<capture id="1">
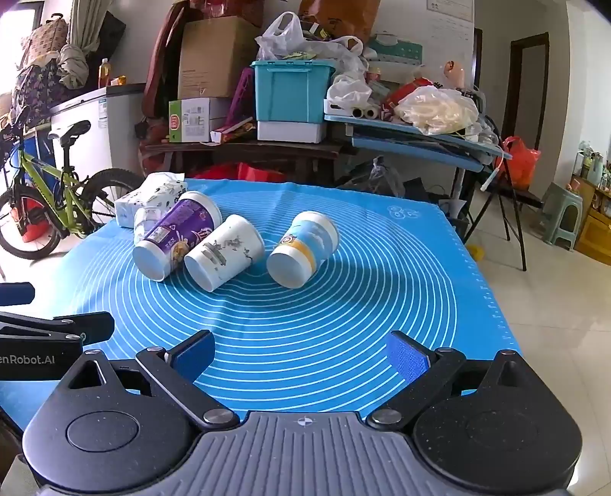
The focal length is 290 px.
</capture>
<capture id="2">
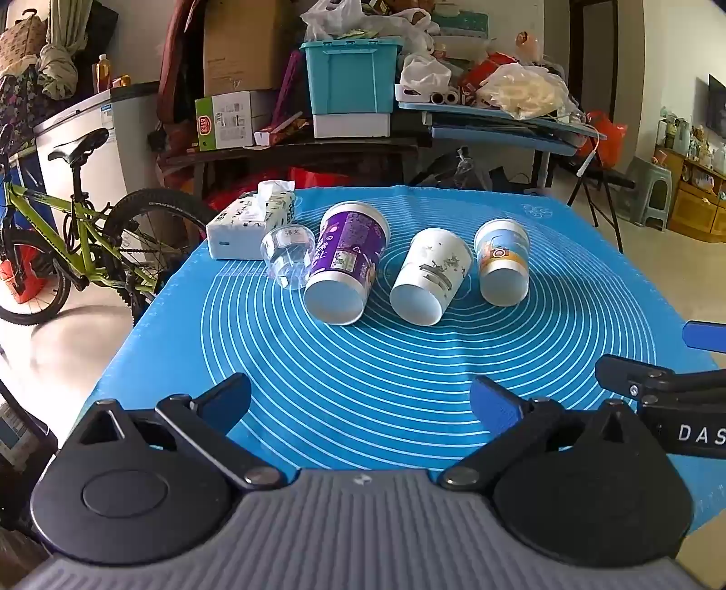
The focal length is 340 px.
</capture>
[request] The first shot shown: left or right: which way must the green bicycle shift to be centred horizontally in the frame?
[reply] right
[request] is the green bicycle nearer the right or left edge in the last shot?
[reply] left
